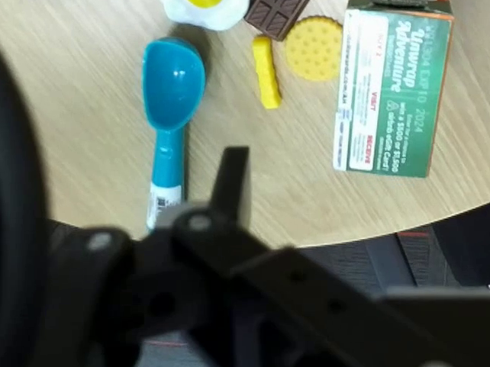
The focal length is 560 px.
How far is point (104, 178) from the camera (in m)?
0.477
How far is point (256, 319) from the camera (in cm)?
9.4
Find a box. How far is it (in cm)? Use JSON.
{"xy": [398, 14], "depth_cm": 25.8}
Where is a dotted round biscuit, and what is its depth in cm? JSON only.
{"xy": [312, 43], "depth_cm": 39.2}
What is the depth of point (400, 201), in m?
0.445
